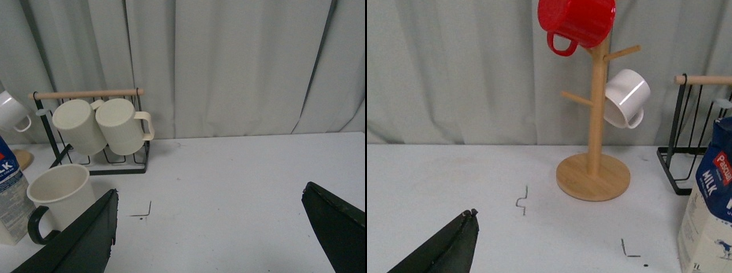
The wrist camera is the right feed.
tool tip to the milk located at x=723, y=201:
238 millimetres
